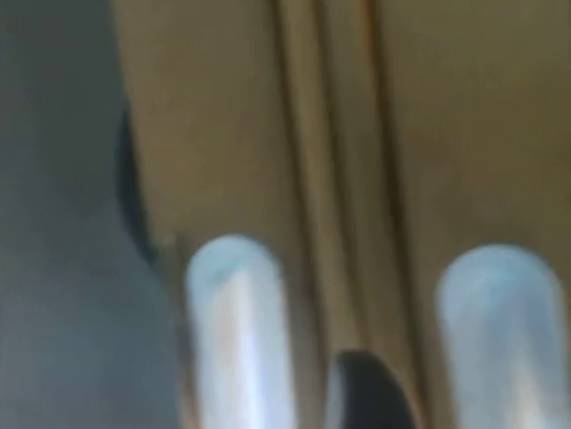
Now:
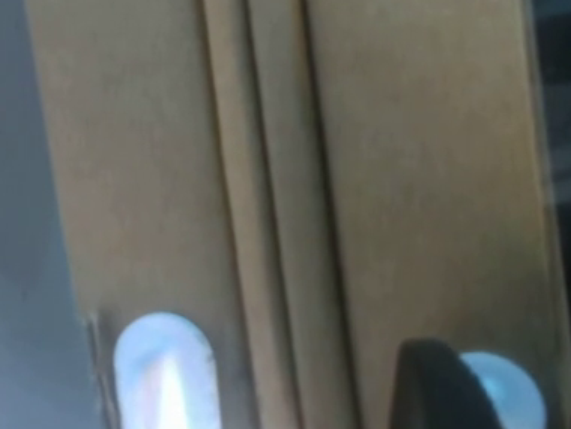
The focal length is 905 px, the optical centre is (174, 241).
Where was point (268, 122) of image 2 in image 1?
[335, 60]
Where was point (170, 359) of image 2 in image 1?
[242, 275]
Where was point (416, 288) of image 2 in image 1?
[468, 208]
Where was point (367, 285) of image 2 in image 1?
[423, 206]
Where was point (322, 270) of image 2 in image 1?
[382, 193]
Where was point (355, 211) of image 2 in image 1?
[413, 140]
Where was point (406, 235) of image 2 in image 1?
[460, 161]
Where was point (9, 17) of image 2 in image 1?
out of view
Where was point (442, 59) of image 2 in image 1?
[496, 1]
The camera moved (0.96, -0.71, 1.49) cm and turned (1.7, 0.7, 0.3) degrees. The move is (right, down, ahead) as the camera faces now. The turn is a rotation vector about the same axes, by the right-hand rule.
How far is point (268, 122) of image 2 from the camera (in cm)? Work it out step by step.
Same point in image 1: (335, 60)
Lens distortion: small
Without the rotation = (335, 60) rotated by (-1.7, -0.7, -0.3) degrees = (322, 87)
Shift in x = 322 - 268 = 54 px
Pixels from centre = 322 - 174 = 148 px
Depth = (focal length × move right - pixels from centre × move ahead) / shift = (905 × 0.96 - 148 × 1.49) / 54 = (868.8 - 220.52) / 54 = 648.28 / 54 = 12.0 cm
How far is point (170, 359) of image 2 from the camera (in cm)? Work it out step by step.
Same point in image 1: (242, 275)
Lens distortion: small
Without the rotation = (242, 275) rotated by (-1.7, -0.7, -0.3) degrees = (231, 302)
Shift in x = 231 - 170 = 61 px
Pixels from centre = 231 - 174 = 57 px
Depth = (focal length × move right - pixels from centre × move ahead) / shift = (905 × 0.96 - 57 × 1.49) / 61 = (868.8 - 84.93) / 61 = 783.87 / 61 = 12.9 cm
